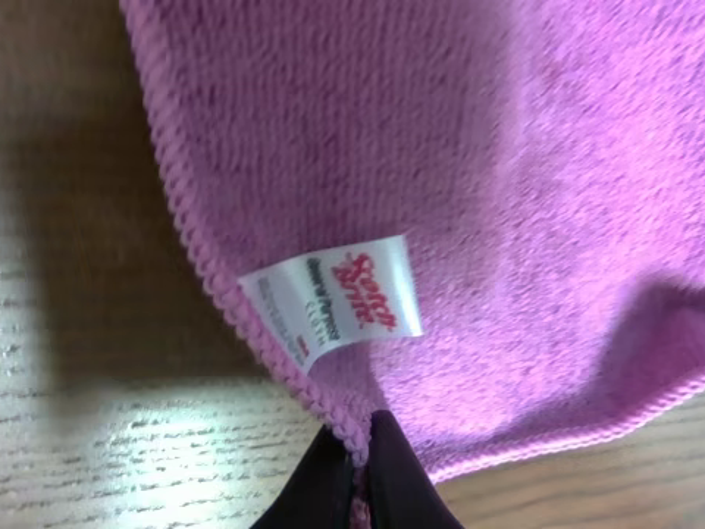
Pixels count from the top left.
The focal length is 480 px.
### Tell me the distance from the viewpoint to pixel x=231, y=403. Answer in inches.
About 3.9 in.

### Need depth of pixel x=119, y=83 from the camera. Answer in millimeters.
About 77 mm.

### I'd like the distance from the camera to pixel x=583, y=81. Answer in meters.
About 0.104 m.

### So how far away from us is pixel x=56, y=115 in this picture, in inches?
About 3.0 in.

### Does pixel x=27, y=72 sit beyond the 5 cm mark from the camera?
Yes.

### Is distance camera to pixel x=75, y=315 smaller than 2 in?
No.

